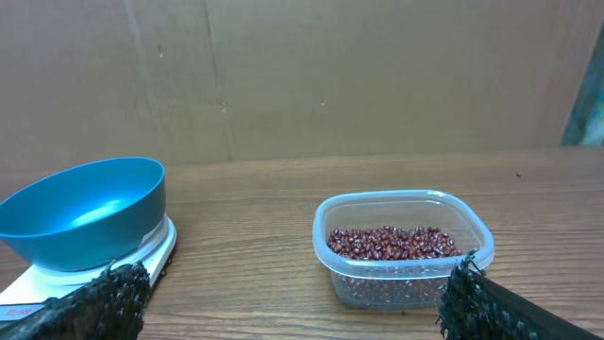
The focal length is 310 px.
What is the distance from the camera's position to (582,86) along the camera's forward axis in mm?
554

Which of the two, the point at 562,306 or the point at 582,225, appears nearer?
the point at 562,306

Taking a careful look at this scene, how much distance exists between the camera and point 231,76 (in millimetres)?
569

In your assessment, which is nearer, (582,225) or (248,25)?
(582,225)

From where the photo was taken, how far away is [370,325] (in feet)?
0.92

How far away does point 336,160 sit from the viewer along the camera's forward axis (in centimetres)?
61.2

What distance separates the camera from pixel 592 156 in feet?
1.81

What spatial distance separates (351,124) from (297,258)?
1.050 ft

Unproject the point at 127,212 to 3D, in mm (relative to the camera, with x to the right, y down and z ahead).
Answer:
(-169, 43, 300)

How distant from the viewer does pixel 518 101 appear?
568 mm

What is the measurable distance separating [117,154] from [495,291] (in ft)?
2.38

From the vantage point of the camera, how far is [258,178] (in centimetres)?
56.2

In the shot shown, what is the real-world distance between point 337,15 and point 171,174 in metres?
0.43

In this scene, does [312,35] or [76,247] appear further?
[312,35]

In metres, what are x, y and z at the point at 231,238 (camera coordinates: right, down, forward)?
(-0.091, 0.094, 0.411)

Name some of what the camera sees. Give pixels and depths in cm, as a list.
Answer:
- tub (406,212): 34.8 cm
- beans (392,243): 31.5 cm
- brown cardboard wall (302,76): 56.4 cm
- bowl (85,212): 39.9 cm

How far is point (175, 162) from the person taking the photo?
0.65 m

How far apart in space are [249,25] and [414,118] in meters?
0.35
